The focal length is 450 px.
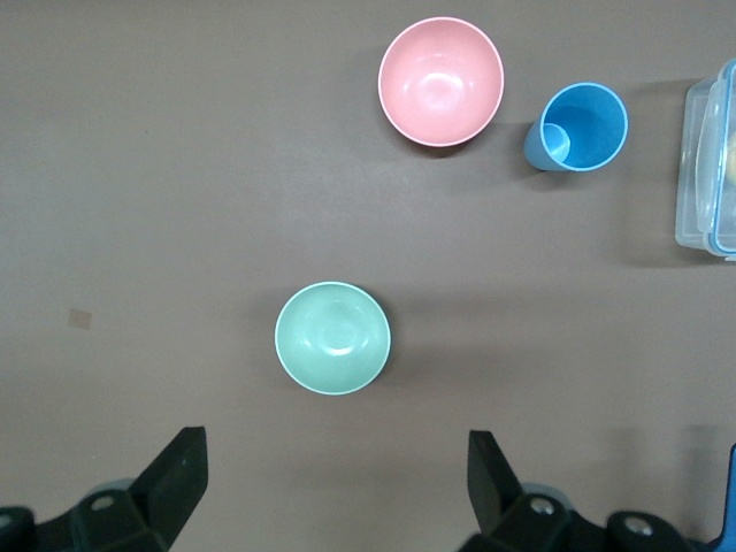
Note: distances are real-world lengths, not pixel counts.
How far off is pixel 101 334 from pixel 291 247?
28.3 centimetres

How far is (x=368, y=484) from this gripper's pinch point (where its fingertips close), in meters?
0.48

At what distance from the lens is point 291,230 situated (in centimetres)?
56.2

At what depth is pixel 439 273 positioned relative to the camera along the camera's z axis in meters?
0.56

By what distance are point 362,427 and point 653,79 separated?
55.5 cm

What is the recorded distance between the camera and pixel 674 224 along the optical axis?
0.54 metres

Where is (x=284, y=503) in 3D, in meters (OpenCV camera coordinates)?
(-0.117, 0.307, 0.602)

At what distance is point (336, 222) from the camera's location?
558 millimetres

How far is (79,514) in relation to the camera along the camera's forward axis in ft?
0.33

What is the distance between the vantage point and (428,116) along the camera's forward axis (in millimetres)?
524

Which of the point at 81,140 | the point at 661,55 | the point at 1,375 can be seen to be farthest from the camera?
the point at 1,375

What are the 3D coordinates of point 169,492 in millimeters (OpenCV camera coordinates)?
(-55, 59, 122)

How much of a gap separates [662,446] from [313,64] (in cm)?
65.2

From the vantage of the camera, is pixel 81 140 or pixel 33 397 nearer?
pixel 81 140

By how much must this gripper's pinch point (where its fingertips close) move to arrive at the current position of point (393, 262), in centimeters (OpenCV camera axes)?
(4.0, -7.9, 39.6)

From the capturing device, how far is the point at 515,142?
53.5cm

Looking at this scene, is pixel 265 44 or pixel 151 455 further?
pixel 151 455

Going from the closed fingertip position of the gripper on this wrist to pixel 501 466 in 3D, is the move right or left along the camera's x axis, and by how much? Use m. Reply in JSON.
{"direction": "right", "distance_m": 0.047}

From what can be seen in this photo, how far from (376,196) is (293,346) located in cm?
21.3

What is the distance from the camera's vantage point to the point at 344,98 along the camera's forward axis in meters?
0.54

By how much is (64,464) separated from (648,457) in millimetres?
784

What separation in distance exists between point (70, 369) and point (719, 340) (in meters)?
0.84

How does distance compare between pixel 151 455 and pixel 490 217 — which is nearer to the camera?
pixel 490 217

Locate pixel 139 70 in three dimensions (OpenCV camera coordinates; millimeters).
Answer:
(-288, -258, 549)

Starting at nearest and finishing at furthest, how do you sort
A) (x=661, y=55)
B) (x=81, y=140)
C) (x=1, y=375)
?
(x=661, y=55) < (x=81, y=140) < (x=1, y=375)

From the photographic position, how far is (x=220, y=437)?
0.60 meters

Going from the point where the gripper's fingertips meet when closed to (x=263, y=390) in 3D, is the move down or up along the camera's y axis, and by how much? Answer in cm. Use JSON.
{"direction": "down", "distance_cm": 8.9}
